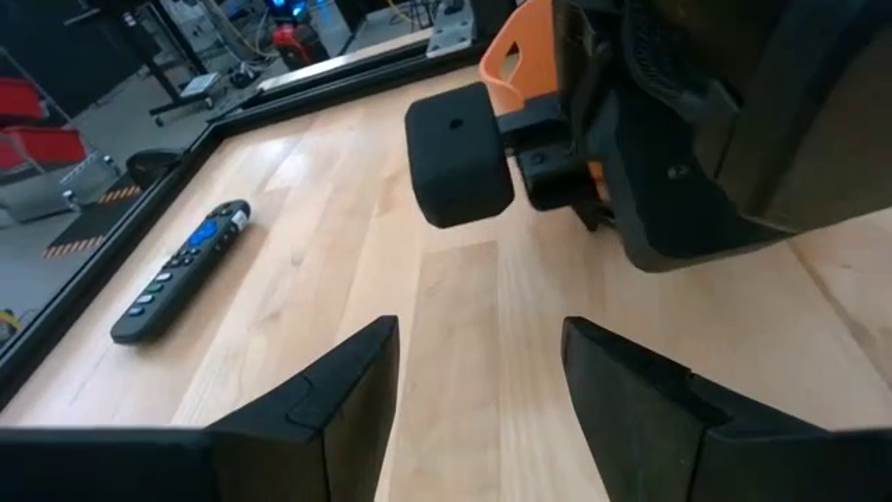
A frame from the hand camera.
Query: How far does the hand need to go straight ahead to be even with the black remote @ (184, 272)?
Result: Approx. 20.1 centimetres.
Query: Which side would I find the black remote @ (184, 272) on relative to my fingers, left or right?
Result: I'd say left.
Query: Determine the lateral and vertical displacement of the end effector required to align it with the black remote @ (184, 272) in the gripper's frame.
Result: Move the gripper 20.1 centimetres left and 6.6 centimetres down.
